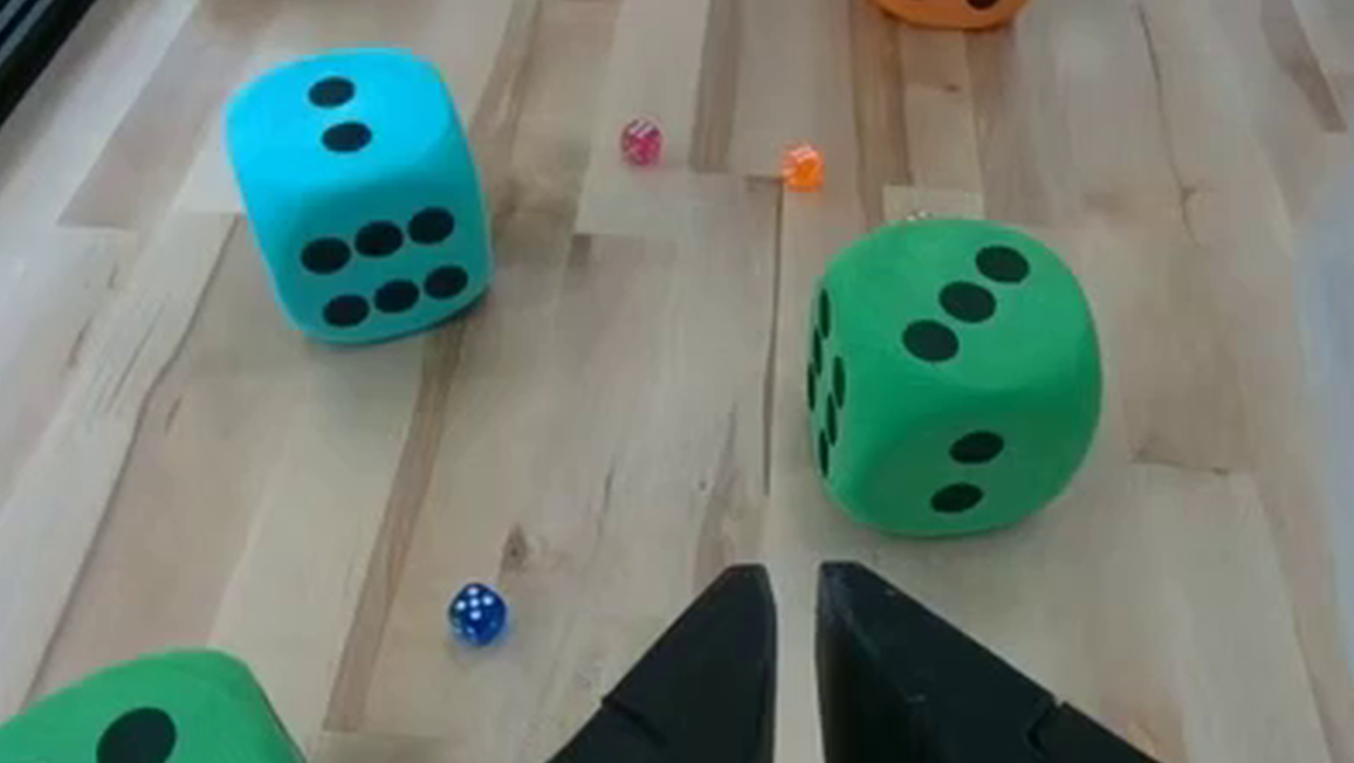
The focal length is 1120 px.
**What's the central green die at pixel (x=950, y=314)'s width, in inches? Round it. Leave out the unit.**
4

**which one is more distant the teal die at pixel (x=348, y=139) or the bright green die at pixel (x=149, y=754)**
teal die

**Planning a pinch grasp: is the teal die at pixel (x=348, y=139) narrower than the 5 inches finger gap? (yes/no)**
yes

